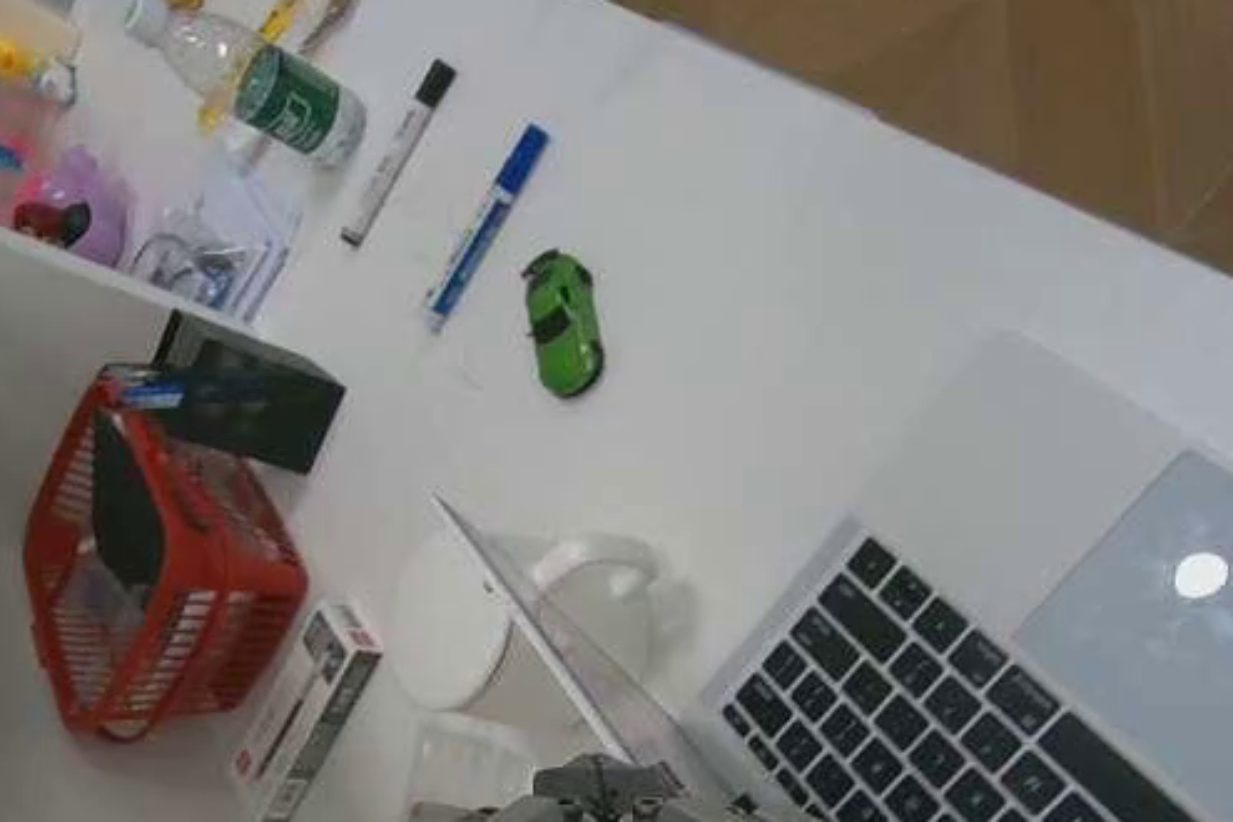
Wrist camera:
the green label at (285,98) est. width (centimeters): 7.0
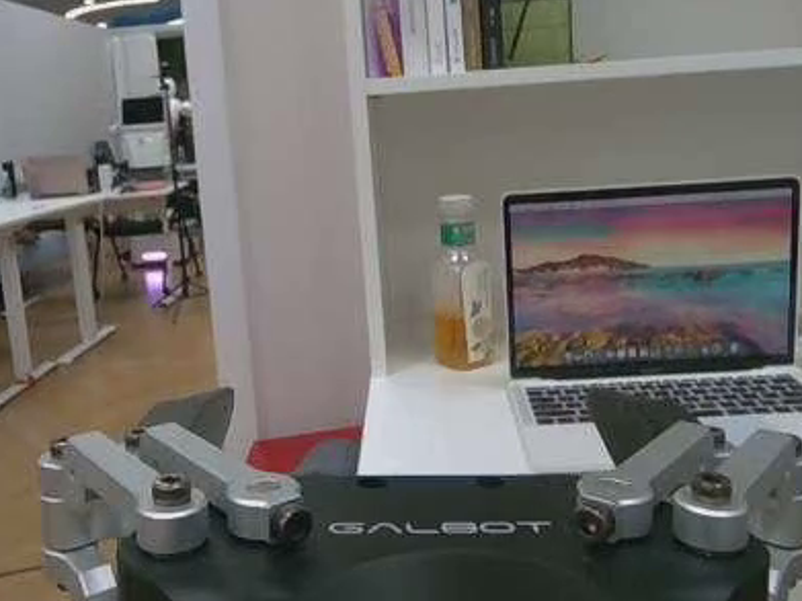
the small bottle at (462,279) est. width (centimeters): 6.5
